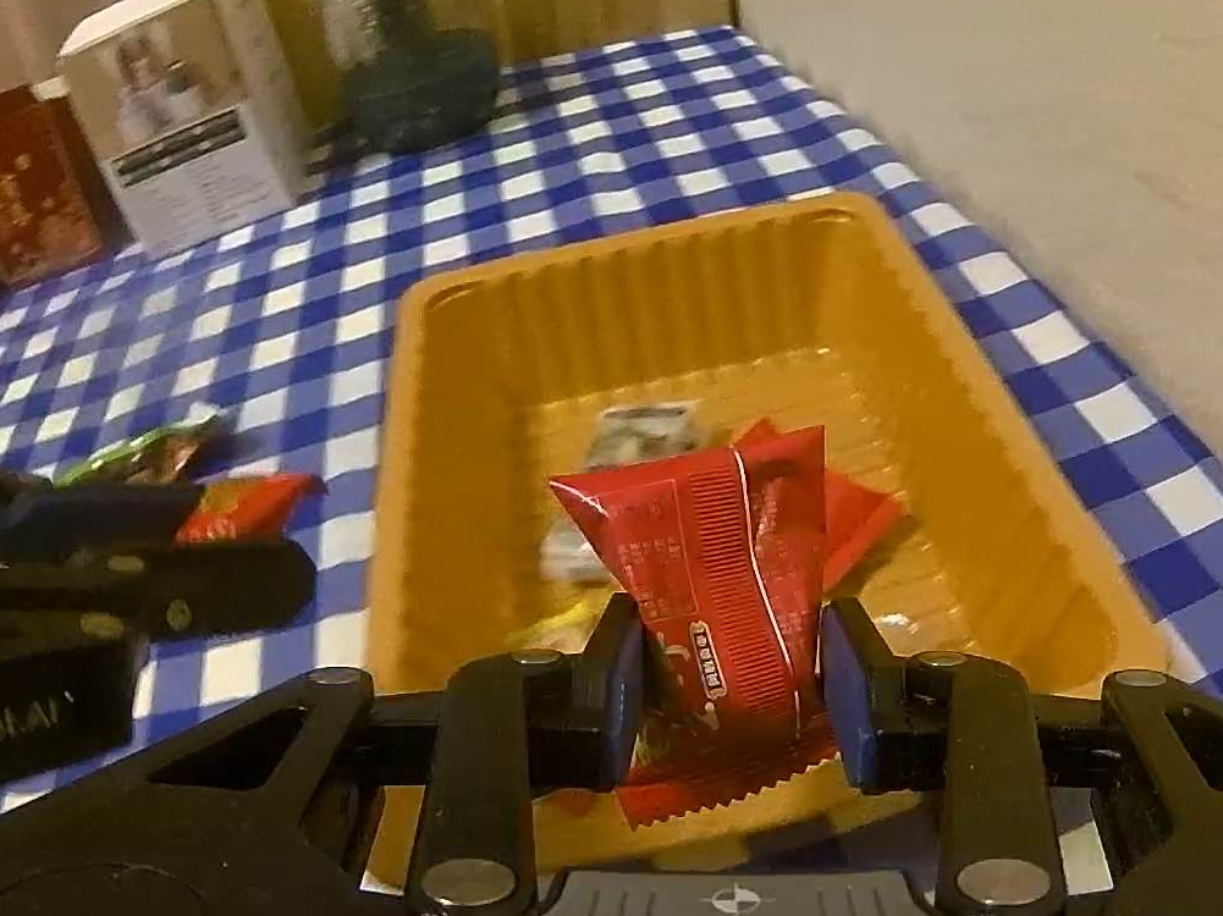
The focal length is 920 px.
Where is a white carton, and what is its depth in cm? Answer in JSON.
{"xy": [183, 87], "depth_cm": 52.1}
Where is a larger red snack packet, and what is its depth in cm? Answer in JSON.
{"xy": [712, 539], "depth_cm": 14.0}
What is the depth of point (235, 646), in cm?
32.2
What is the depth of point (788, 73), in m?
0.67
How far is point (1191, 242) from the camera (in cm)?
32.7
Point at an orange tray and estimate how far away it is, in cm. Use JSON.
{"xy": [800, 313], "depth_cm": 41.3}
